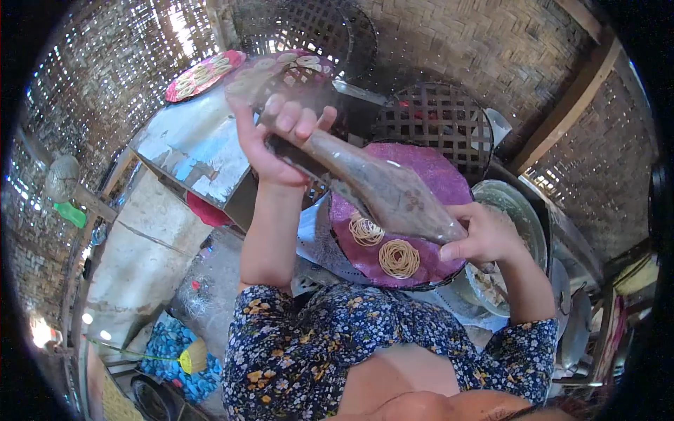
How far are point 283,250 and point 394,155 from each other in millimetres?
353

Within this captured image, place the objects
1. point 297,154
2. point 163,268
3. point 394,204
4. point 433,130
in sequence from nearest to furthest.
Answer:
point 394,204, point 297,154, point 433,130, point 163,268

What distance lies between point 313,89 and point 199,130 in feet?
1.139

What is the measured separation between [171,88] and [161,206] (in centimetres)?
57.0

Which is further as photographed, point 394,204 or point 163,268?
point 163,268

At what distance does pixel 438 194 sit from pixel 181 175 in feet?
2.073

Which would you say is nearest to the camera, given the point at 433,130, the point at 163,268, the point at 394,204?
the point at 394,204

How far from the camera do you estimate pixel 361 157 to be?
196mm

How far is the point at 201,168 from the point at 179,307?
4.248ft

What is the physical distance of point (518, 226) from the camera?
57.6cm

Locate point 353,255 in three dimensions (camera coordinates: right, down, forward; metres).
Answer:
(0.031, 0.082, 0.394)

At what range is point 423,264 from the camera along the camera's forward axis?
0.393 m

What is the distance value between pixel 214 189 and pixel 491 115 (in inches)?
35.02

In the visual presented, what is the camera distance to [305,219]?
65.0cm

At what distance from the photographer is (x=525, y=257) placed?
192mm

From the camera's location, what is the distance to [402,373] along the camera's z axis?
0.186 metres

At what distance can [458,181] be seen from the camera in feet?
1.584

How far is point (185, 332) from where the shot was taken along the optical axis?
1064 mm

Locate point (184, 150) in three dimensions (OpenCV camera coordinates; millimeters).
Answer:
(-413, -167, 461)

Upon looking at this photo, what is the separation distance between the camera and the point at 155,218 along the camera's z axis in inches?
31.46

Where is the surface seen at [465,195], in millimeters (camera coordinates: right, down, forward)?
(320, -40, 468)

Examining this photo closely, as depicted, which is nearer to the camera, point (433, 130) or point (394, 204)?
point (394, 204)
